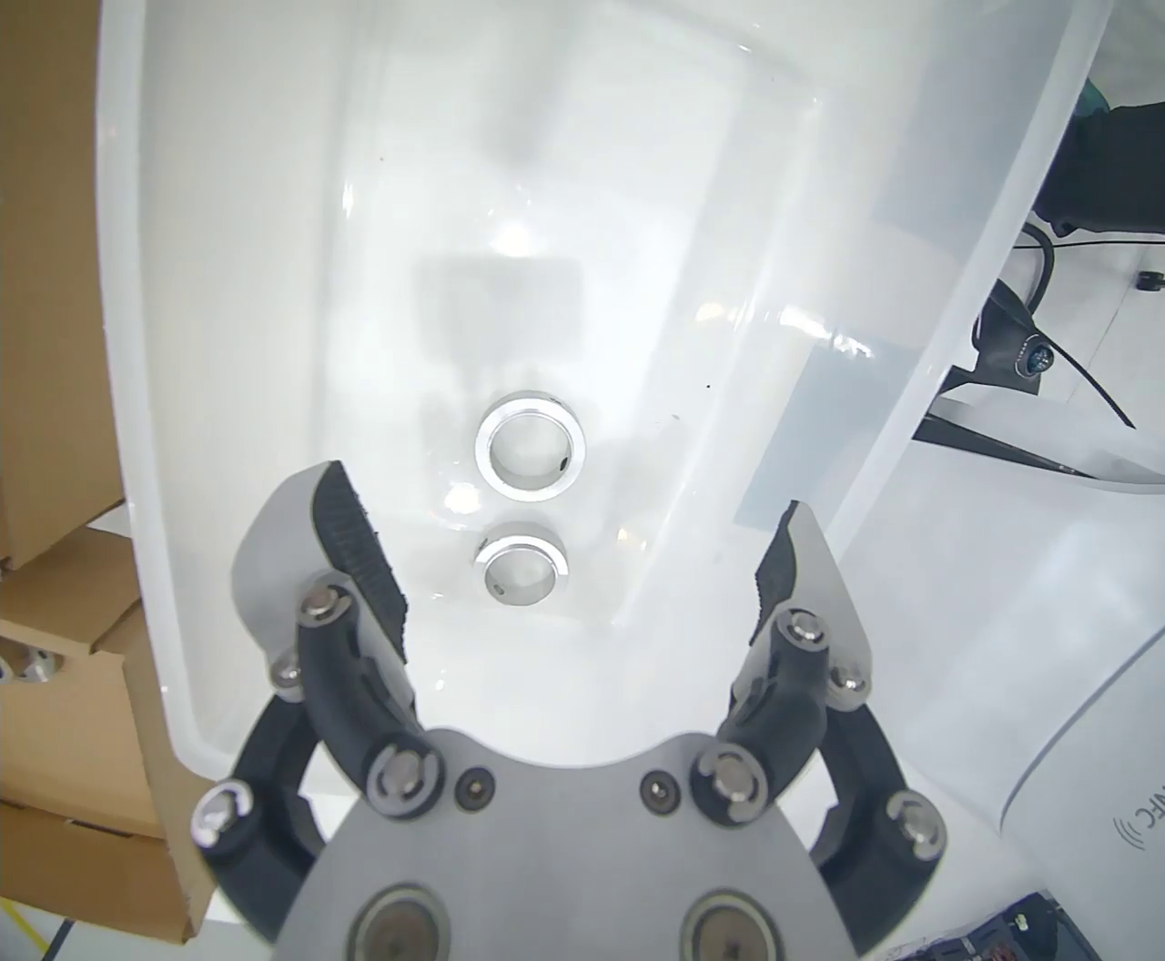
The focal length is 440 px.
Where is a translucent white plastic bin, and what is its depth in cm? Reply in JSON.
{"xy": [738, 228], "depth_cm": 17.4}
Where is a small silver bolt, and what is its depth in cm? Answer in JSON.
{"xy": [920, 822], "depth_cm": 6.2}
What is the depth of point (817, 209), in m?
0.173
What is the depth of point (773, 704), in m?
0.072
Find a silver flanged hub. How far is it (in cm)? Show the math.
Location: (531, 445)
Edges: (481, 422), (580, 471)
Size in pixels = sqrt((580 - 481)^2 + (471 - 422)^2) = 110 px
Physical size ≈ 4.9 cm
Distance from the camera = focal length * physical size / size in pixels = 440 * 4.9 / 110 = 19.6 cm
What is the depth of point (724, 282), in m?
0.182
